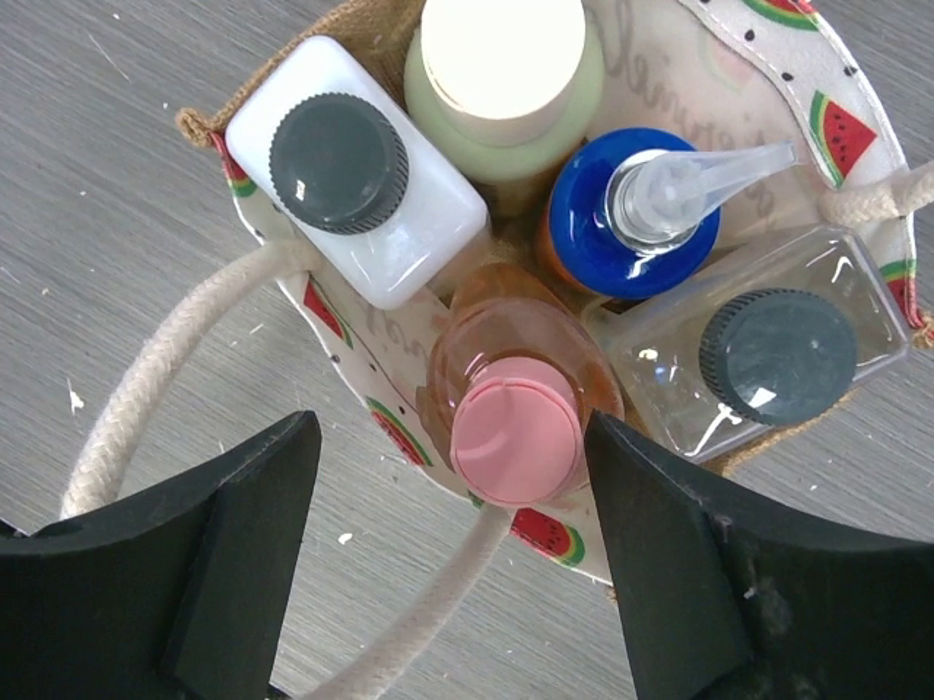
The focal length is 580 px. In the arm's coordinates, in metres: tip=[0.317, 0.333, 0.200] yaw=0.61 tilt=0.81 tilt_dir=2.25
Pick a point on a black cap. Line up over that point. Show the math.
Black cap: at (339, 159)
Spot straight below the gripper: (450, 425)
Gap right in the image ≈ -0.028 m
Gap up in the image ≈ 0.068 m
Image right, in the arm's axes = (cos(yaw), sin(yaw)) = (cos(0.61), sin(0.61)) = (0.820, 0.573)
Image up, in the arm's axes = (-sin(yaw), cos(yaw)) = (-0.573, 0.820)
Move = gap right × image right + gap up × image up = -0.028 × (0.820, 0.573) + 0.068 × (-0.573, 0.820) = (-0.062, 0.040) m
Target = tip + move = (0.317, 0.333) + (-0.062, 0.040) = (0.255, 0.373) m
Length of the move = √((-0.062)² + 0.040²) = 0.074 m
Lined up already (within 0.02 m)? 0.074 ≥ 0.02, so no
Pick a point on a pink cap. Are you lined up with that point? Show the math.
Pink cap: at (517, 438)
Spot straight below the gripper: (450, 425)
Gap right in the image ≈ 0.017 m
Gap up in the image ≈ 0.000 m
Image right, in the arm's axes = (cos(yaw), sin(yaw)) = (cos(0.61), sin(0.61)) = (0.820, 0.573)
Image up, in the arm's axes = (-sin(yaw), cos(yaw)) = (-0.573, 0.820)
Move = gap right × image right + gap up × image up = 0.017 × (0.820, 0.573) + 0.000 × (-0.573, 0.820) = (0.014, 0.010) m
Target = tip + move = (0.317, 0.333) + (0.014, 0.010) = (0.331, 0.343) m
Length of the move = √(0.014² + 0.010²) = 0.017 m
Lined up (within 0.02 m)? 0.017 < 0.02, so yes
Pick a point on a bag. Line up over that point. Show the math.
Bag: at (727, 73)
Spot straight below the gripper: (450, 425)
Gap right in the image ≈ 0.088 m
Gap up in the image ≈ 0.109 m
Image right, in the arm's axes = (cos(yaw), sin(yaw)) = (cos(0.61), sin(0.61)) = (0.820, 0.573)
Image up, in the arm's axes = (-sin(yaw), cos(yaw)) = (-0.573, 0.820)
Move = gap right × image right + gap up × image up = 0.088 × (0.820, 0.573) + 0.109 × (-0.573, 0.820) = (0.010, 0.140) m
Target = tip + move = (0.317, 0.333) + (0.010, 0.140) = (0.327, 0.473) m
Length of the move = √(0.010² + 0.140²) = 0.140 m
Lined up already (within 0.02 m)? 0.140 ≥ 0.02, so no
